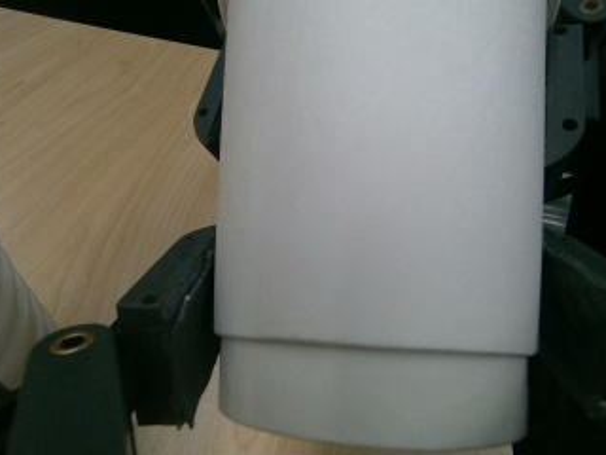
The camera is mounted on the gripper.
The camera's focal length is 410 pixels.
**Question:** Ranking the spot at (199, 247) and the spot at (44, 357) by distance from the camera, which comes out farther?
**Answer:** The spot at (199, 247).

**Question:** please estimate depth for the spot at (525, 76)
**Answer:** Maybe 0.066 m.

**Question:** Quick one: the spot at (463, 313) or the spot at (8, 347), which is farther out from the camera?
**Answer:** The more distant is the spot at (8, 347).

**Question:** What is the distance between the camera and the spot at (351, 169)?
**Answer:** Close to 0.062 m.

